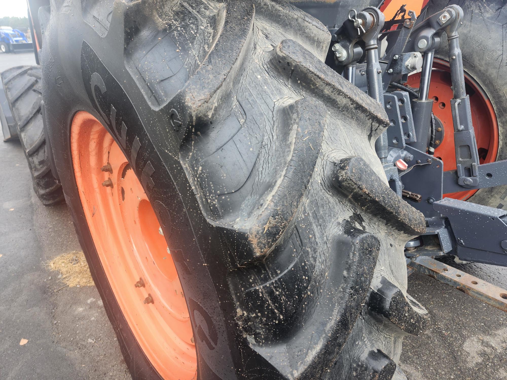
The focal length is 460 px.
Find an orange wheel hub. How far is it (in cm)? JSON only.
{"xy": [445, 117], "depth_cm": 225.6}
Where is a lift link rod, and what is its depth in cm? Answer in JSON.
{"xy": [460, 109], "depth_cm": 187.0}
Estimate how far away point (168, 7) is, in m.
1.15
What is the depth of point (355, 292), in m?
1.04
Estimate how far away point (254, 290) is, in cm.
104.9
